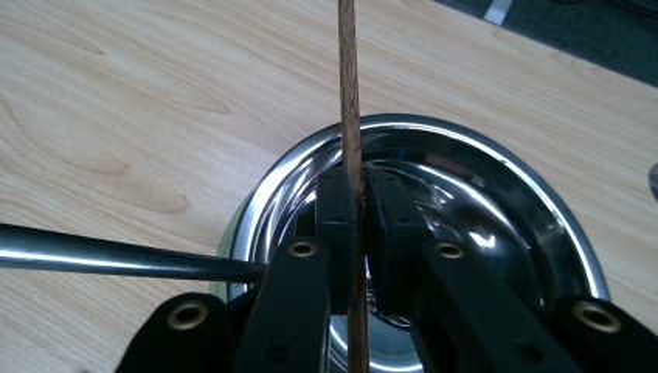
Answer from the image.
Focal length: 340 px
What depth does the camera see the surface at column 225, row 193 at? It's about 18.5 cm away.
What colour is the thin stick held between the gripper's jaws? Brown
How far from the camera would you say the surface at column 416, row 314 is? Somewhere near 7.6 cm.
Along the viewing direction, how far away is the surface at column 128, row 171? Roughly 18.7 cm.
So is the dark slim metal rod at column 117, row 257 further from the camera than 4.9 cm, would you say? yep
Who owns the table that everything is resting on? I can't tell from the photo who owns the table.
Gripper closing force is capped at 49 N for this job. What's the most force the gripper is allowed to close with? 49 N
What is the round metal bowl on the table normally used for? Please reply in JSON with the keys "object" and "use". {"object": "metal bowl", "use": "holding or mixing food"}
